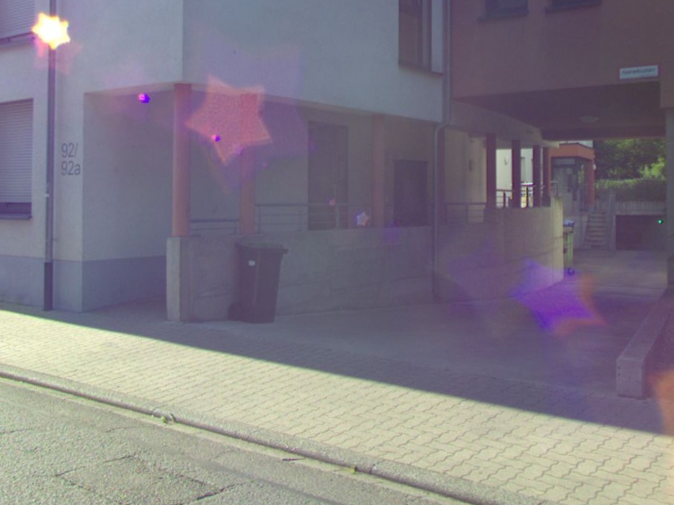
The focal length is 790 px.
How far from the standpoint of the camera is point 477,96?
1324cm

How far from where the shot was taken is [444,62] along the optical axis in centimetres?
1354

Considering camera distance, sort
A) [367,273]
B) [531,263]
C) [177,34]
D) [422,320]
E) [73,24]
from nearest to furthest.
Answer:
[177,34]
[73,24]
[367,273]
[422,320]
[531,263]

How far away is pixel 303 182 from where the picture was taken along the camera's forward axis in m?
13.3

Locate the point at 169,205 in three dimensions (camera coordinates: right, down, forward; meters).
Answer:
(-2.32, -0.63, 10.78)

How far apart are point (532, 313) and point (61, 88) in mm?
9942

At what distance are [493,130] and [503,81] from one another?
2392 millimetres

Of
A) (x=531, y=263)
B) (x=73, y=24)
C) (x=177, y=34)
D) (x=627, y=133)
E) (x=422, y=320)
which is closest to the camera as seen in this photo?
(x=177, y=34)

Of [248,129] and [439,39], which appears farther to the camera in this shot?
[439,39]

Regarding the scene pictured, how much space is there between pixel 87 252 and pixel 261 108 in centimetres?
279

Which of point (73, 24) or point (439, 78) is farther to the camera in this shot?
point (439, 78)

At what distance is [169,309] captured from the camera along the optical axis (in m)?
10.7

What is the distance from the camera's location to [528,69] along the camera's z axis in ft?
41.7

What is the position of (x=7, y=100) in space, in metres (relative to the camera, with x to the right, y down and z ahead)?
(-4.53, -2.02, 10.45)

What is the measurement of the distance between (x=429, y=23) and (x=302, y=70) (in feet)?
13.2

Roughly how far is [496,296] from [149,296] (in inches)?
302

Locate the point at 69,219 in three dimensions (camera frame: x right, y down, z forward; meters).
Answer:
(-3.35, -0.40, 9.69)

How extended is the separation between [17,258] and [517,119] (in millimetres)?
9133

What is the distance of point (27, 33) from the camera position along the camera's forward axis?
1049 centimetres

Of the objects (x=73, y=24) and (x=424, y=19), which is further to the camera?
(x=424, y=19)

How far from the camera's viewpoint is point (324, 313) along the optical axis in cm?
1112

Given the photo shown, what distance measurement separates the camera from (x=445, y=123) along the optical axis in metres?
13.6

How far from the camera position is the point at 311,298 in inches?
427
